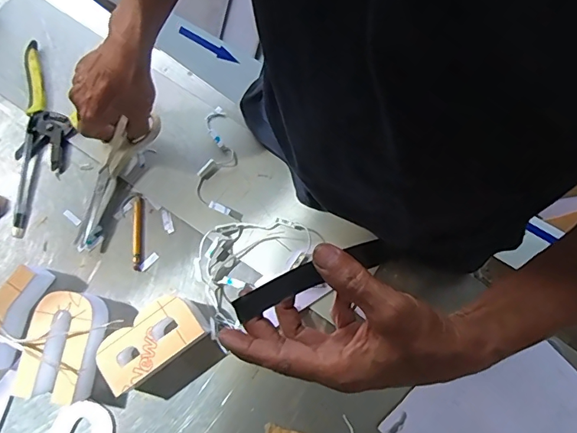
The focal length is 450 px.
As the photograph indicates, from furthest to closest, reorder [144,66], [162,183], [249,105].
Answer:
[162,183] → [249,105] → [144,66]

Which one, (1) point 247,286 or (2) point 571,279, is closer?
(2) point 571,279

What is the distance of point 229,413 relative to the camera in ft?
1.624

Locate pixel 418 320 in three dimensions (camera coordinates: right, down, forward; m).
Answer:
(0.082, 0.065, 0.278)

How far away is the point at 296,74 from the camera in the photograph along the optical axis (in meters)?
0.342

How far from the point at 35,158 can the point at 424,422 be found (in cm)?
55.5

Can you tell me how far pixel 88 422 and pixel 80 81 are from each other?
1.201 feet

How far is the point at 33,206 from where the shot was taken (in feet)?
1.817

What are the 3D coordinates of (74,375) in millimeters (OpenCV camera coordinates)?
(-221, 164, 468)

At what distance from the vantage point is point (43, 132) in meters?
0.567

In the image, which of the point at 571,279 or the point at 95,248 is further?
the point at 95,248

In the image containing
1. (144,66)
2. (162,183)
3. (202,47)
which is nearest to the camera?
(144,66)

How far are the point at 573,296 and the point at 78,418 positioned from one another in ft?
1.633

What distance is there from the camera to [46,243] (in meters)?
0.544

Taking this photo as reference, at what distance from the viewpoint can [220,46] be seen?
137.4cm

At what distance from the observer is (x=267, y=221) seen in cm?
53.4

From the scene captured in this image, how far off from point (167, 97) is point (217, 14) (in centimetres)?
86.6

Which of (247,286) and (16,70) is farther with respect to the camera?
(16,70)

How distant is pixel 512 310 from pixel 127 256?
419 millimetres

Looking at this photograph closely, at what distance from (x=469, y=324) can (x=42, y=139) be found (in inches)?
21.04

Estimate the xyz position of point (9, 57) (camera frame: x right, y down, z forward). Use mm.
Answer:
(-367, -210, 597)

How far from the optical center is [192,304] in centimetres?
51.7

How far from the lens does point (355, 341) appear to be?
292 millimetres
